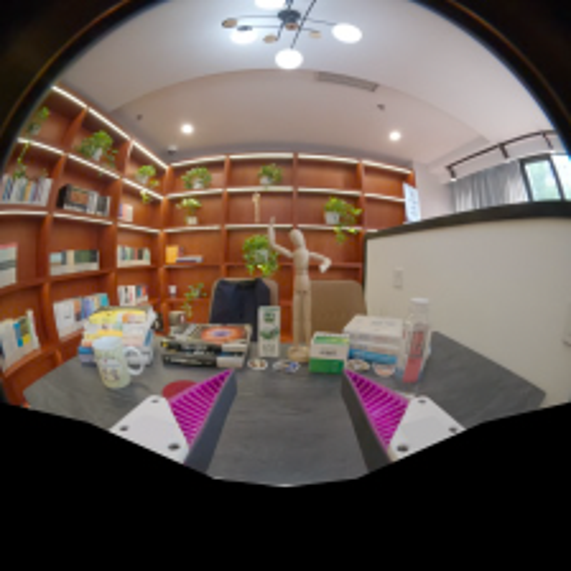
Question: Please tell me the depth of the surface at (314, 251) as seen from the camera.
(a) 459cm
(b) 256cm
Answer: b

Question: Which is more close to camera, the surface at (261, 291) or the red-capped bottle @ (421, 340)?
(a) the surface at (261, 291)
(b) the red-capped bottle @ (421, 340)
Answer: b

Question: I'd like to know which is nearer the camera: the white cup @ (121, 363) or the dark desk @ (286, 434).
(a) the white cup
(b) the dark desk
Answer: b

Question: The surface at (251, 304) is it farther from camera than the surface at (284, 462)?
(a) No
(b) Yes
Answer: b

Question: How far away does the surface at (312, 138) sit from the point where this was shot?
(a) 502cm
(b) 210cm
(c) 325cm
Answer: b

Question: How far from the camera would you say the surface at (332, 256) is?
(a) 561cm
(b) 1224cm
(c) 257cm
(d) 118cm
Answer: c

